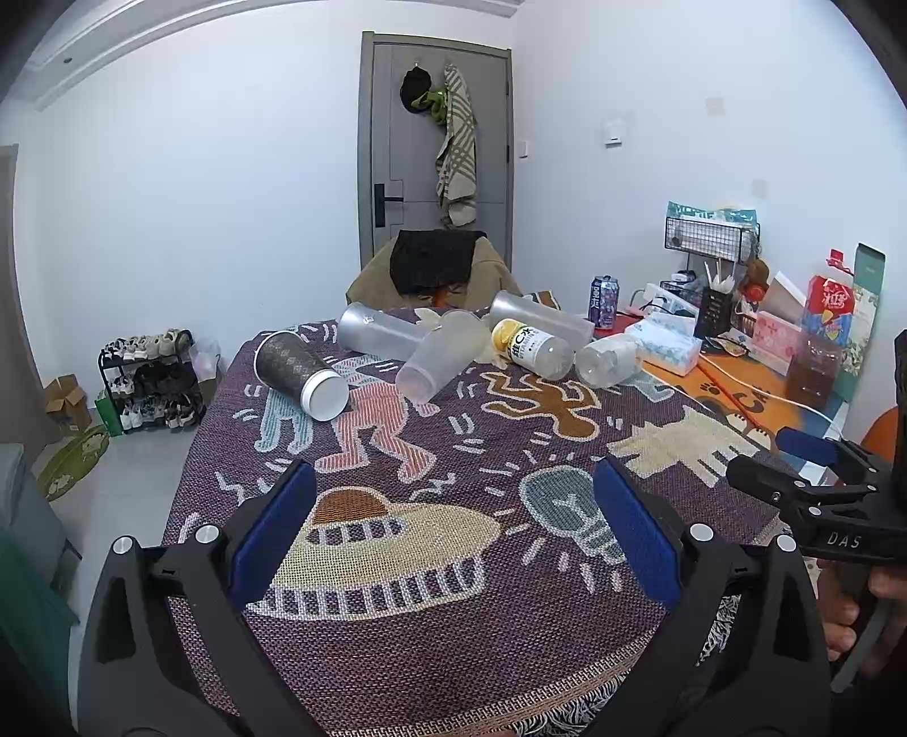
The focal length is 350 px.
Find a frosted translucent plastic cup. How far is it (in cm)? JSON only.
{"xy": [363, 329], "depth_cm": 55.2}
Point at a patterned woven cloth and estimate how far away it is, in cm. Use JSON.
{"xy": [454, 587], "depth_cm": 21.5}
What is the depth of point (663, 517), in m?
0.073
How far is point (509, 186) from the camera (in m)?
1.871
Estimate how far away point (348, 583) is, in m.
0.212
